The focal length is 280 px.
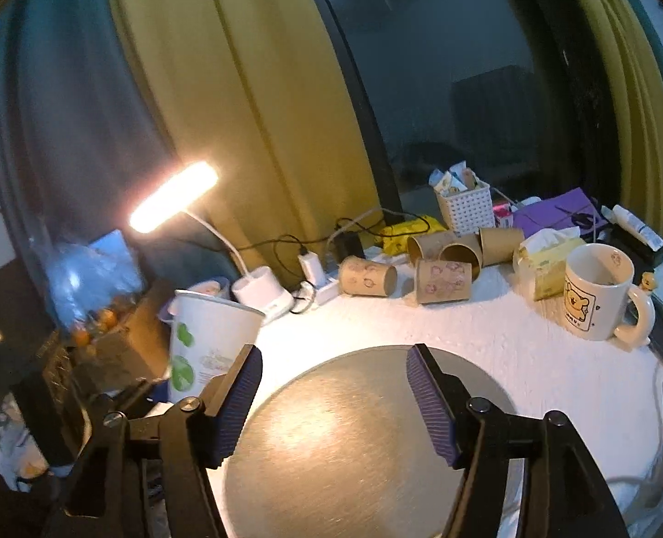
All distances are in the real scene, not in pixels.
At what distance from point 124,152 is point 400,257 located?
2.016ft

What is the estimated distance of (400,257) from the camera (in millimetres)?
554

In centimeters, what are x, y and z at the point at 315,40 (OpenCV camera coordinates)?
(-2.9, -40.0, 37.2)

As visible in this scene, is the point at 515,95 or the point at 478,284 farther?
the point at 515,95

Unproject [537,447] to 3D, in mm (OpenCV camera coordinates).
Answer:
(61, 53, 54)

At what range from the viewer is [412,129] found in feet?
2.133

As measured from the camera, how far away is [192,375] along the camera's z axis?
0.520 feet

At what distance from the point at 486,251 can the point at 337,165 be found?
311mm

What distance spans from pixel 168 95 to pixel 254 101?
0.167 metres

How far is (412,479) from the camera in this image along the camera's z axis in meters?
0.194

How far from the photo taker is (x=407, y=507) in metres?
0.169

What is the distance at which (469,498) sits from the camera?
0.040 m

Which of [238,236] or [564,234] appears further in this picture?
[238,236]

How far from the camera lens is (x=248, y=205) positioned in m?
0.538

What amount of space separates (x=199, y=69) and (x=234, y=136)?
0.546 ft

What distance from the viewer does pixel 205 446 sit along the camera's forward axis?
63 millimetres

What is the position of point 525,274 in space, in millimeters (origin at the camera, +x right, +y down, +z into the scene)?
(281, 6, 339)

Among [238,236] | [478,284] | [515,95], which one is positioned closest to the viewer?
[478,284]

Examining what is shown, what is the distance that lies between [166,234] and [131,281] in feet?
0.441

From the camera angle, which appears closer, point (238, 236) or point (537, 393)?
point (537, 393)

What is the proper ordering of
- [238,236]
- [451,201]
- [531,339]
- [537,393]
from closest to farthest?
[537,393] < [531,339] < [451,201] < [238,236]

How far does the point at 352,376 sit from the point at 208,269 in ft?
1.345

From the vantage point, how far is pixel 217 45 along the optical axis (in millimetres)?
398
